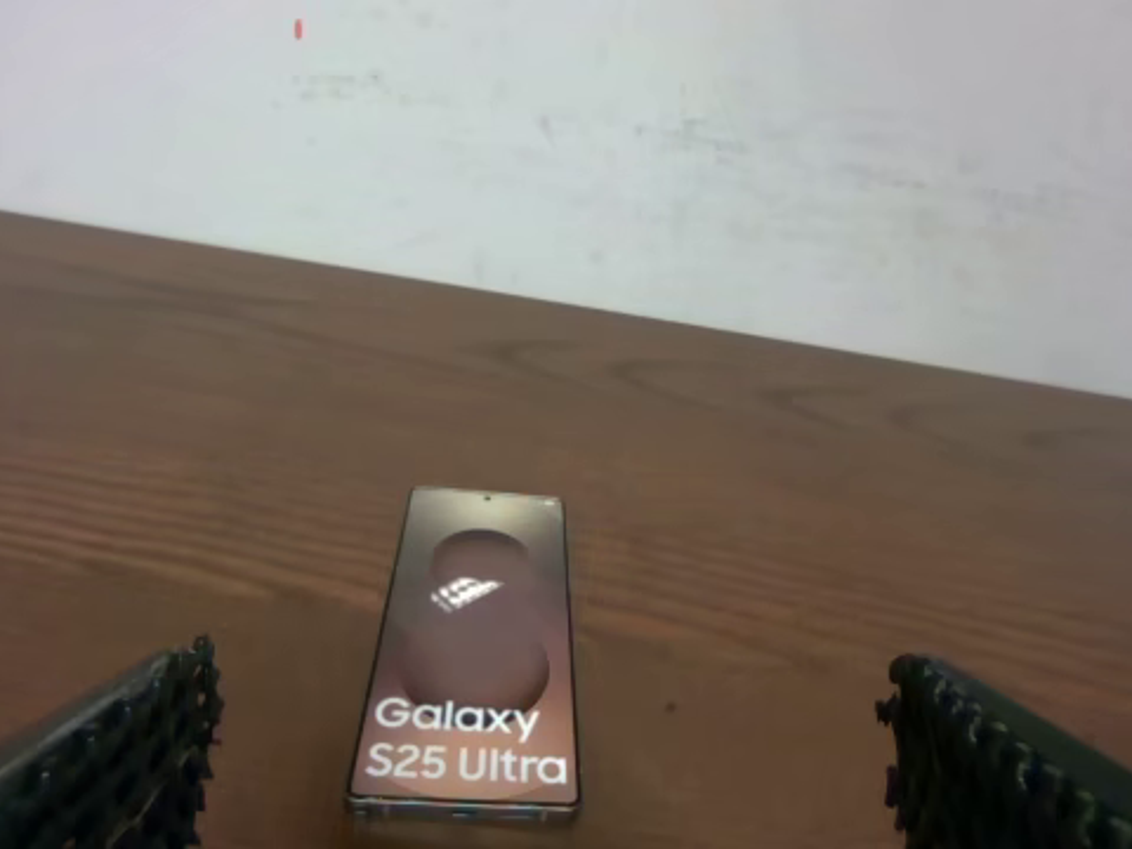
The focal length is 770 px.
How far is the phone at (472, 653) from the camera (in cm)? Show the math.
True span ≈ 7.4 cm
Edge pixels: (376, 650), (572, 658)
Span in the image = √((572 − 376)² + (658 − 650)²) = 196 px
Distance = focal length × true span / span in the image = 770 × 7.4 / 196 = 29.1 cm
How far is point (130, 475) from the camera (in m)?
0.358
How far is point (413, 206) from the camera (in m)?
0.573
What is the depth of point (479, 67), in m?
0.525
